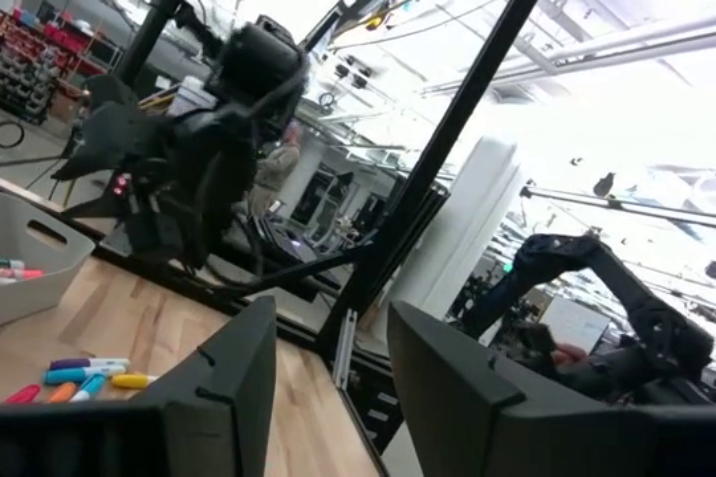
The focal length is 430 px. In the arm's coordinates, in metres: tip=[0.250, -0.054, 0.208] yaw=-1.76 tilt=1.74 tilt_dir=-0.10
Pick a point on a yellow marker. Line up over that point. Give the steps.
Yellow marker: at (122, 379)
Going straight down, the gripper lands: below the picture
Gap right in the picture ≈ -0.086 m
Gap up in the picture ≈ 0.327 m
Picture right, in the arm's axes = (cos(yaw), sin(yaw)) = (cos(-1.76), sin(-1.76)) = (-0.188, -0.982)
Picture up, in the arm's axes = (-sin(yaw), cos(yaw)) = (0.982, -0.188)
Move = gap right × picture right + gap up × picture up = -0.086 × (-0.188, -0.982) + 0.327 × (0.982, -0.188) = (0.337, 0.023) m
Target = tip + move = (0.250, -0.054) + (0.337, 0.023) = (0.587, -0.031) m
Distance to move = √(0.337² + 0.023²) = 0.338 m
Lined up already (within 0.02 m)? 0.338 ≥ 0.02, so no
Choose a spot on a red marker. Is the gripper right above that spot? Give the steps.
Red marker: at (31, 391)
Going straight down, the gripper lands: below the picture
Gap right in the picture ≈ -0.141 m
Gap up in the picture ≈ 0.246 m
Picture right, in the arm's axes = (cos(yaw), sin(yaw)) = (cos(-1.76), sin(-1.76)) = (-0.188, -0.982)
Picture up, in the arm's axes = (-sin(yaw), cos(yaw)) = (0.982, -0.188)
Move = gap right × picture right + gap up × picture up = -0.141 × (-0.188, -0.982) + 0.246 × (0.982, -0.188) = (0.268, 0.092) m
Target = tip + move = (0.250, -0.054) + (0.268, 0.092) = (0.518, 0.038) m
Distance to move = √(0.268² + 0.092²) = 0.283 m
Lined up (within 0.02 m)? 0.283 ≥ 0.02, so no
